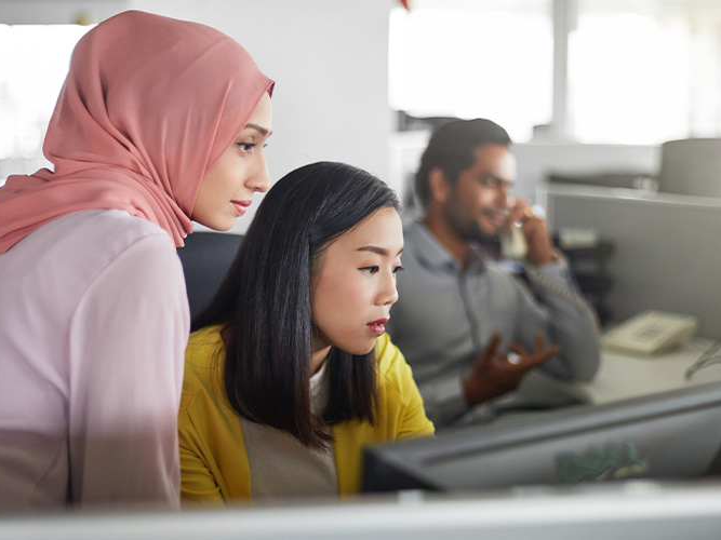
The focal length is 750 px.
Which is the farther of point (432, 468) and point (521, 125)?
point (521, 125)

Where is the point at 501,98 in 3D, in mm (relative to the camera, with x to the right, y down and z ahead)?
(238, -289, 1266)

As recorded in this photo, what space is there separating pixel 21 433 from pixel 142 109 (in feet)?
0.93

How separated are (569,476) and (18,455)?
0.42 metres

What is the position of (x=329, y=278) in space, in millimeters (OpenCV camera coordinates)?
(-30, 8, 725)

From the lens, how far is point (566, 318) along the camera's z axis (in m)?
1.61

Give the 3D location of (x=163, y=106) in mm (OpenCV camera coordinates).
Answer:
(-168, -140, 650)

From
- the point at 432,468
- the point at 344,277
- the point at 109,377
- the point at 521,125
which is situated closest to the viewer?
the point at 432,468

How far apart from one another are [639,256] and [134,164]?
5.05 feet

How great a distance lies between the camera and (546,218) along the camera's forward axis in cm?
221

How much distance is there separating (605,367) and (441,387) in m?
0.39

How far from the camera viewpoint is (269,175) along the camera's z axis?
752 mm

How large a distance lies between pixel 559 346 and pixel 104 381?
118cm

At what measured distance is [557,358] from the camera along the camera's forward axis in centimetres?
157

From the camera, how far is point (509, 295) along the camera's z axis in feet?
4.97

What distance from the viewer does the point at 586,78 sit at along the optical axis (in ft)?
4.41

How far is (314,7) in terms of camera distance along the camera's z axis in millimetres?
857

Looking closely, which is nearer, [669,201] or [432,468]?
[432,468]

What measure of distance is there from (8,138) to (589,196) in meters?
1.60

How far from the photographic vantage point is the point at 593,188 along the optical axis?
220 centimetres

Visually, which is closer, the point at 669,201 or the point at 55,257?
the point at 55,257

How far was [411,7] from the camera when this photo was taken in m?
1.01

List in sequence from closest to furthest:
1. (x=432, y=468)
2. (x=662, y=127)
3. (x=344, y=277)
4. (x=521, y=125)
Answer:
(x=432, y=468), (x=344, y=277), (x=521, y=125), (x=662, y=127)
